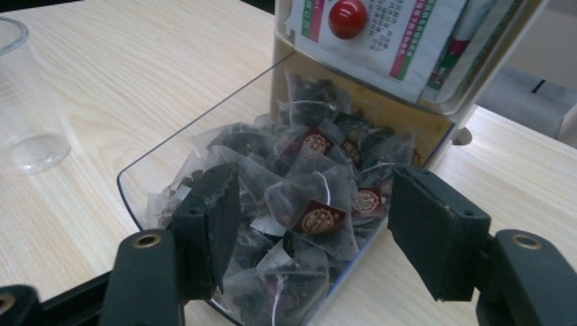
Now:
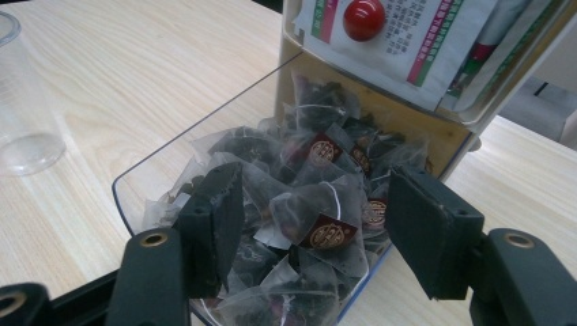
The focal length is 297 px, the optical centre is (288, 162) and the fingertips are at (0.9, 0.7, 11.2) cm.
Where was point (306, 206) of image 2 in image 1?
[298, 193]
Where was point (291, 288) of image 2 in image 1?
[285, 270]
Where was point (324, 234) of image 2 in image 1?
[315, 219]
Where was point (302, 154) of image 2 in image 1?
[296, 147]
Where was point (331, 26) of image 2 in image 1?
[319, 26]
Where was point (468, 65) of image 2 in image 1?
[446, 60]
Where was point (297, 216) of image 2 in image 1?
[290, 203]
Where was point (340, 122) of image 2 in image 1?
[332, 118]
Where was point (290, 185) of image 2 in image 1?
[284, 176]
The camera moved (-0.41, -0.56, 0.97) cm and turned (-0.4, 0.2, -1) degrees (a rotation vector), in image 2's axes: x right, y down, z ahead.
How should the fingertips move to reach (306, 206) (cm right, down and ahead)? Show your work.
Same point in image 1: (298, 193)
Lens distortion: small
Without the rotation = (298, 193) rotated by (0.4, -0.2, 1) degrees = (296, 191)
Parallax in y = 191 - 206 = -15 px
Pixels from centre = 191 - 162 = 29 px
Depth = (focal length * move down - pixels from centre * move ahead) / parallax = (297 * (-0.56) - 29 * 0.97) / (-15) = (-166.32 - 28.13) / (-15) = -194.45 / (-15) = 13.0 cm
Right of the camera = (x - centre x) * depth / focal length = (306 - 288) * 13.0 / 297 = 0.8 cm
Down from the camera = (y - centre y) * depth / focal length = (206 - 162) * 13.0 / 297 = 1.9 cm
From the fingertips = (right, down, depth) - fingertips = (0.8, 1.9, 13.0) - (0.9, 0.7, 11.2) = (-0.1, 1.2, 1.8) cm
Between the fingers? maybe
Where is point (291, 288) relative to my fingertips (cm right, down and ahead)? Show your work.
Same point in image 1: (285, 270)
Lens distortion: small
Without the rotation = (285, 270) rotated by (0.4, -0.2, 1) degrees = (282, 268)
Parallax in y = 268 - 288 = -20 px
Pixels from centre = 268 - 162 = 106 px
Depth = (focal length * move down - pixels from centre * move ahead) / parallax = (297 * (-0.56) - 106 * 0.97) / (-20) = (-166.32 - 102.82) / (-20) = -269.14 / (-20) = 13.5 cm
Right of the camera = (x - centre x) * depth / focal length = (291 - 288) * 13.5 / 297 = 0.1 cm
Down from the camera = (y - centre y) * depth / focal length = (288 - 162) * 13.5 / 297 = 5.7 cm
From the fingertips = (right, down, depth) - fingertips = (0.1, 5.7, 13.5) - (0.9, 0.7, 11.2) = (-0.8, 5.0, 2.3) cm
Between the fingers? no
